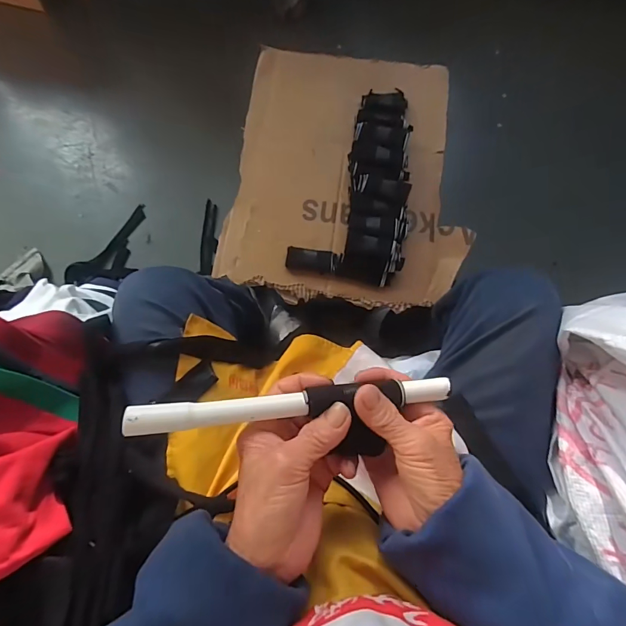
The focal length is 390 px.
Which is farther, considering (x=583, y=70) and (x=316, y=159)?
(x=583, y=70)

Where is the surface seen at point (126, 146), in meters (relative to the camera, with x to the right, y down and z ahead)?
(-0.490, -0.439, 1.014)

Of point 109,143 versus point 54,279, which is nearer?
point 54,279

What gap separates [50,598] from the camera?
0.35 metres

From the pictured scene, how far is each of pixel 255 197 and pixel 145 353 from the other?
1.032 ft

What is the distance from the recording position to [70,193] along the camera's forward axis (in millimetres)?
994

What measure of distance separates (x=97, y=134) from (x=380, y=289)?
36.12 inches

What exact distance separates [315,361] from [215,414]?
30.0 centimetres

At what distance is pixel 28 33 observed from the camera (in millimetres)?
1172

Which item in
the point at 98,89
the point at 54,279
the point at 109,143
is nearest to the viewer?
the point at 54,279

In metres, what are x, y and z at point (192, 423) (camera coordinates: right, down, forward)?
(-0.079, 0.072, 0.262)

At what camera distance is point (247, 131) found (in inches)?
25.06

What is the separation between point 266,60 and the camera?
66.6 centimetres

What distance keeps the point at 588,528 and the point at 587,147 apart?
1626mm

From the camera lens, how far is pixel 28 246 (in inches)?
37.25

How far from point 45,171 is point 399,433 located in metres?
1.16

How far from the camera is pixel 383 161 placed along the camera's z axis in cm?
57.1

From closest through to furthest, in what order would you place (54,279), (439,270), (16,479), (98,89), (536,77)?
(16,479) → (439,270) → (54,279) → (98,89) → (536,77)

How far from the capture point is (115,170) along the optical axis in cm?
100.3

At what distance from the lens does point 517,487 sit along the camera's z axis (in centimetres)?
40.8

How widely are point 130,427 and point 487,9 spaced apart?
1664mm

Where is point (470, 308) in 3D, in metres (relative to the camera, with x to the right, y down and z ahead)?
(0.201, -0.007, 0.503)
